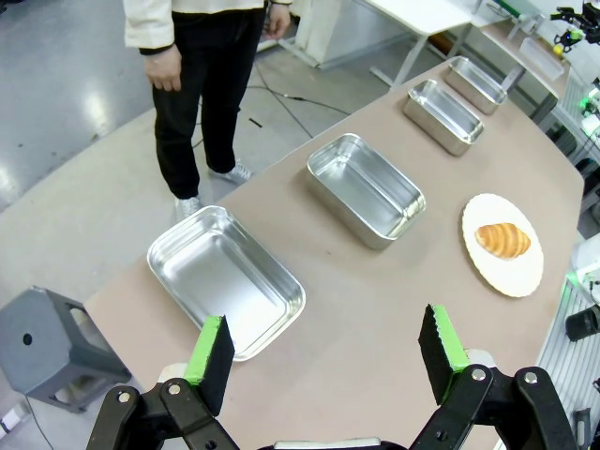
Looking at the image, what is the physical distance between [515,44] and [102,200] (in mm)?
2057

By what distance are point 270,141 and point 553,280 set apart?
58.34 inches

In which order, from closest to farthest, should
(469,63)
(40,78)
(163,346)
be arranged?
(163,346) < (469,63) < (40,78)

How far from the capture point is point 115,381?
1.005 m

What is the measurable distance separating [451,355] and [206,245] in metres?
0.409

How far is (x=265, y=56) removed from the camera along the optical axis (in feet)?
6.877

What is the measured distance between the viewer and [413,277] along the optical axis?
0.522 m

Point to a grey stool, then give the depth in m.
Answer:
(52, 348), 0.708 m

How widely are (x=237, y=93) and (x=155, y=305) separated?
0.899 metres

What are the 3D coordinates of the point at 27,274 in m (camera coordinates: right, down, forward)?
(-1.222, 0.198, 1.169)

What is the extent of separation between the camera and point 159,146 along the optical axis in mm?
1136

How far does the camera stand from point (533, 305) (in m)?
0.552

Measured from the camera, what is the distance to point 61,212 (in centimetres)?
133.9

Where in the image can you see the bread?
[503, 240]

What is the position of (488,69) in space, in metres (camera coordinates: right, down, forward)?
(1.716, -1.455, 2.516)

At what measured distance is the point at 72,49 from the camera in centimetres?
181.1

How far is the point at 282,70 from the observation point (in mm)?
2050

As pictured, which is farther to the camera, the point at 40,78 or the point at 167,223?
the point at 40,78

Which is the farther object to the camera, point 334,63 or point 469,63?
point 334,63
